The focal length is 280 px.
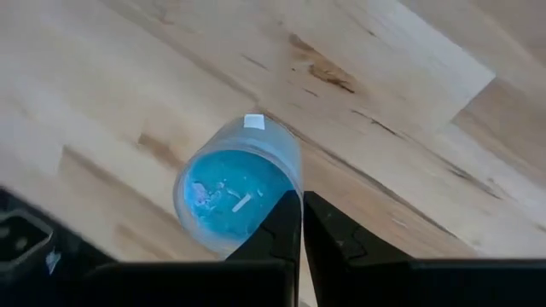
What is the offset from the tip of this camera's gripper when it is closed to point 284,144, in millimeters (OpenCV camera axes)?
(-8, -24, 21)

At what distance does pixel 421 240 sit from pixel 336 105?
0.396ft

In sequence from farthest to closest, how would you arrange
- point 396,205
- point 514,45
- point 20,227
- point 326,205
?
point 20,227, point 396,205, point 514,45, point 326,205

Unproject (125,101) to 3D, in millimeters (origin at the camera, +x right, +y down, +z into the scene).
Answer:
(-114, -40, 206)

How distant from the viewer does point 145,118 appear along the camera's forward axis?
20.8 centimetres

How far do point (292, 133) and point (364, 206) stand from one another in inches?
2.99

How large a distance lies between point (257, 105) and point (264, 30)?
4.7cm

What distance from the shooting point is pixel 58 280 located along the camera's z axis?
0.908ft

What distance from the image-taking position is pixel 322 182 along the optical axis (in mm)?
201

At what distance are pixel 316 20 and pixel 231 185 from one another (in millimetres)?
111

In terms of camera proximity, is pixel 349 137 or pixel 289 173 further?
pixel 349 137

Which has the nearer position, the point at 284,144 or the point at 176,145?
the point at 284,144

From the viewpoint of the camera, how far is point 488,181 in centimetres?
17.9

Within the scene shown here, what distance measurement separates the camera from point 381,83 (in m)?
0.167

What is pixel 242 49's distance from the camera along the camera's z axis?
0.175 metres

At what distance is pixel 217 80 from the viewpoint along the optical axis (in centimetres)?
18.5

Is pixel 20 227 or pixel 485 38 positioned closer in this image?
pixel 485 38

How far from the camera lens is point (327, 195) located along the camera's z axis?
20.5 cm

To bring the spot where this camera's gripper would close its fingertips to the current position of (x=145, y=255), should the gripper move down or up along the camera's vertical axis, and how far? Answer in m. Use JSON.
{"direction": "down", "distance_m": 0.079}

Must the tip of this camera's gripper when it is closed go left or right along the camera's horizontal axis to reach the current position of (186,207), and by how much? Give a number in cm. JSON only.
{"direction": "left", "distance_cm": 4.7}

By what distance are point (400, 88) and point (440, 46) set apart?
0.097 ft

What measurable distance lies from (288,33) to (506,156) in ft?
0.504

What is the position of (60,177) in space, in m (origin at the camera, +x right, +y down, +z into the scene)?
(-0.201, 0.020, 0.253)

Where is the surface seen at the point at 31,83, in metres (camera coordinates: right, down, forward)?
(-0.196, -0.057, 0.217)

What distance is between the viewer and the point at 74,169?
244mm

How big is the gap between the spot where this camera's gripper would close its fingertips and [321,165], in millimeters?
90

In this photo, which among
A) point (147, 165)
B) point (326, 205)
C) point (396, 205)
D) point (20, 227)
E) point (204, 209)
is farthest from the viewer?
point (20, 227)
